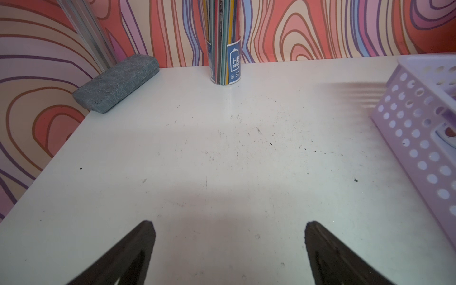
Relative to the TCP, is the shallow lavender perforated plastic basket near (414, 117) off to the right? yes
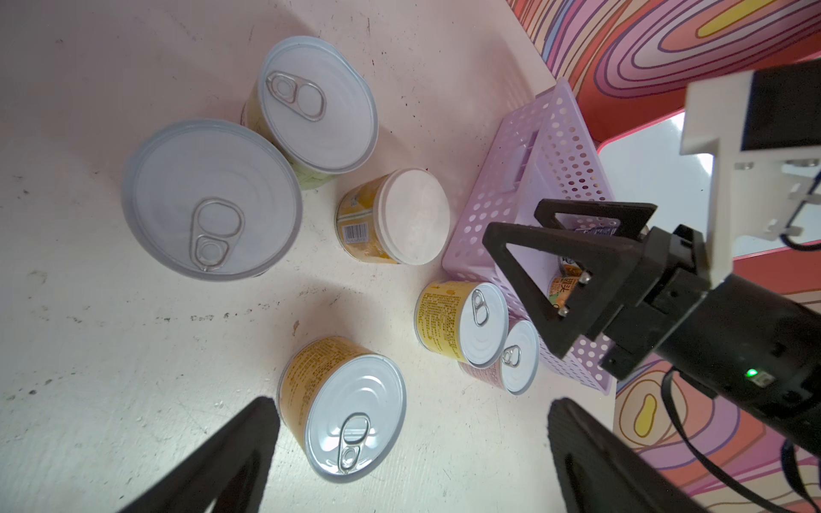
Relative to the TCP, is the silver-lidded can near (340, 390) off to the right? no
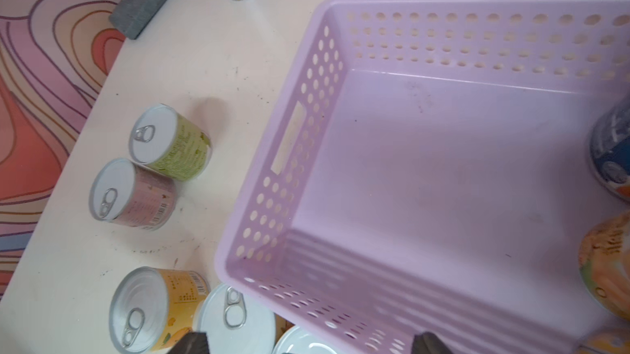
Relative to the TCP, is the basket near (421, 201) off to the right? yes
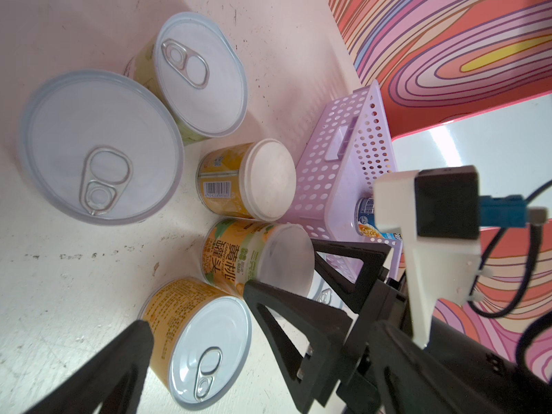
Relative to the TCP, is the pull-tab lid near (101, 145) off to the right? no
